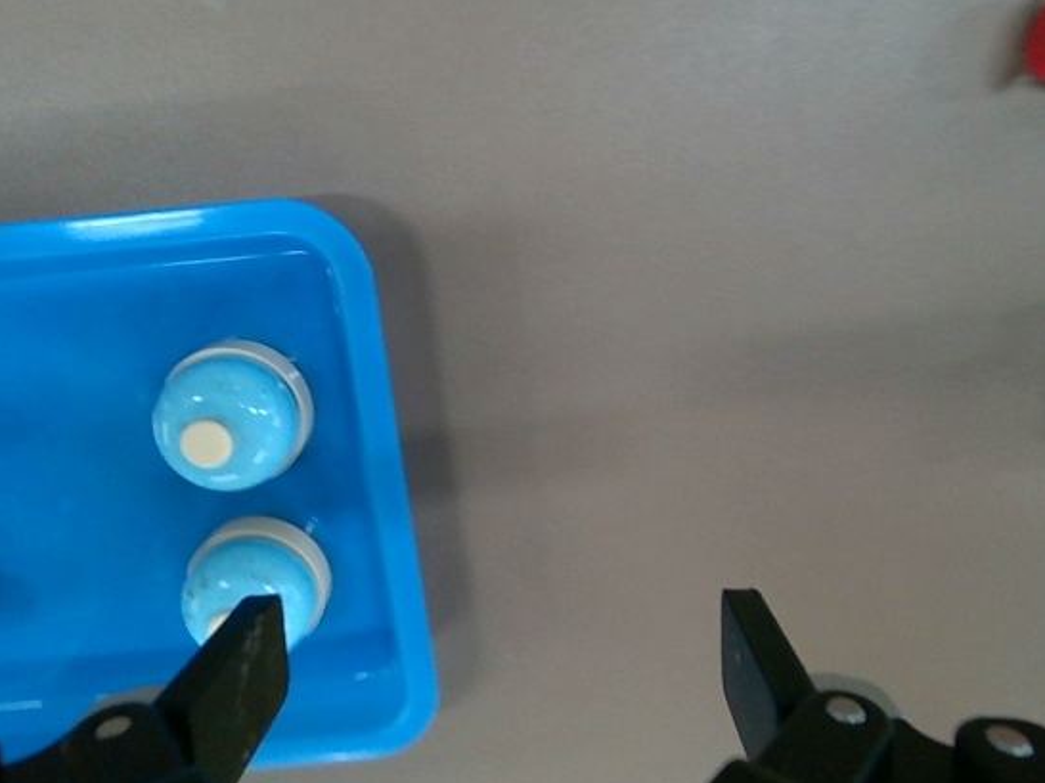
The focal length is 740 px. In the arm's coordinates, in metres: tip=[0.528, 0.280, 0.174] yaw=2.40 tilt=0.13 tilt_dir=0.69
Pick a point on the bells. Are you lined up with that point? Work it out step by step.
Bells: at (226, 416)
Spot straight below the gripper: (529, 374)
Gap right in the picture ≈ -0.121 m
Gap up in the picture ≈ -0.004 m
Picture right, in the arm's axes = (cos(yaw), sin(yaw)) = (cos(2.40), sin(2.40)) = (-0.737, 0.675)
Picture up, in the arm's axes = (-sin(yaw), cos(yaw)) = (-0.675, -0.737)
Move = gap right × picture right + gap up × picture up = -0.121 × (-0.737, 0.675) + (-0.004) × (-0.675, -0.737) = (0.092, -0.079) m
Goal = tip + move = (0.528, 0.280) + (0.092, -0.079) = (0.620, 0.201) m
Length of the move = √(0.092² + (-0.079)²) = 0.121 m
Lined up (within 0.02 m)? 0.121 ≥ 0.02, so no
